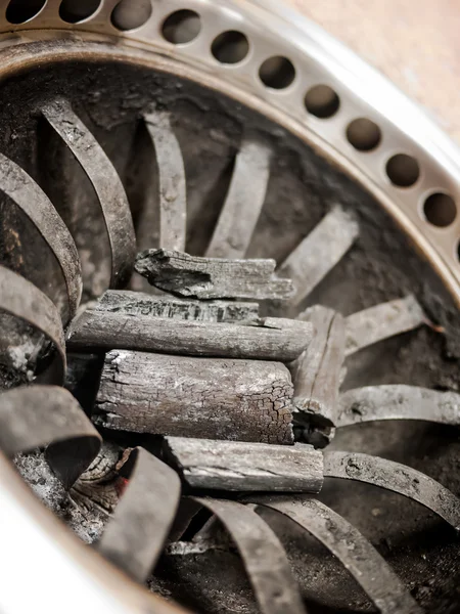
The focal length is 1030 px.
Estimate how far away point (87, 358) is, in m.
0.500
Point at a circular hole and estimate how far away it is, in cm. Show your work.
Pixel: (182, 27)
Edges: (164, 36), (198, 17)
Apparent size = sqrt((198 - 164)**2 + (36 - 17)**2) = 39 px
True size ~ 2.1 cm
Depth = focal length * true size / apparent size = 1030 * 2.1 / 39 = 55.5 cm
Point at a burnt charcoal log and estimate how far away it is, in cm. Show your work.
Pixel: (190, 336)
Edges: (70, 332), (309, 342)
Apparent size = sqrt((309 - 70)**2 + (342 - 332)**2) = 239 px
True size ~ 11.4 cm
Depth = focal length * true size / apparent size = 1030 * 11.4 / 239 = 49.1 cm
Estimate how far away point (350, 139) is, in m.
0.575
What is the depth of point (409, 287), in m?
0.583
